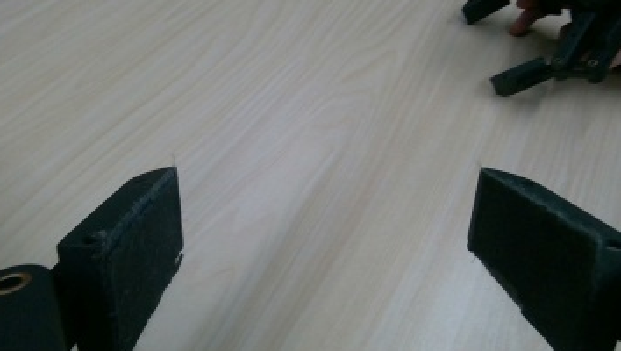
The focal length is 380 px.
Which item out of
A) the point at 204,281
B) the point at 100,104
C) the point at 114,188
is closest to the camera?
the point at 204,281

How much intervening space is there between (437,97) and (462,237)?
12.5 cm

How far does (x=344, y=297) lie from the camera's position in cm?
22.9

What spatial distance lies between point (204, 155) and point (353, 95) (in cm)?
13.0

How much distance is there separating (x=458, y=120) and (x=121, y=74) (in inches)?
10.74

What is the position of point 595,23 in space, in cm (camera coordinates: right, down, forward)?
(21.3, -11.4, 29.0)

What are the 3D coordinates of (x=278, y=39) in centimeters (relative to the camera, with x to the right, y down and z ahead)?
(-2.9, -12.2, 33.6)

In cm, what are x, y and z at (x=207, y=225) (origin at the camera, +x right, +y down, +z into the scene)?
(-6.5, 3.2, 23.9)

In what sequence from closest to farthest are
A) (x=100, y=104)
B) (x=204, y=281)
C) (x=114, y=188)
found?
(x=204, y=281)
(x=114, y=188)
(x=100, y=104)

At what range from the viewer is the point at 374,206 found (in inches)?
10.34

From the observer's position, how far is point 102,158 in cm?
25.3

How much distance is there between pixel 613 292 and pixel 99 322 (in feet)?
0.287

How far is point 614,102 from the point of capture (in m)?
0.348

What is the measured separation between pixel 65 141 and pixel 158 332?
5.89 inches

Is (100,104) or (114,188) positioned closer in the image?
(114,188)

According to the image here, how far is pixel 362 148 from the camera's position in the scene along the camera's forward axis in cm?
28.6

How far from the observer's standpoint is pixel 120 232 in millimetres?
66

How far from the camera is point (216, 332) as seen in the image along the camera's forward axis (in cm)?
21.0

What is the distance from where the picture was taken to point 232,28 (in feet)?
1.102

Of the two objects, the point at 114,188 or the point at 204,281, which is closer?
the point at 204,281

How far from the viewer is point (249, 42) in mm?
329

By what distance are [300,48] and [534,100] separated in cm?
20.8

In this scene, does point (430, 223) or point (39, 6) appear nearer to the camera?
point (430, 223)
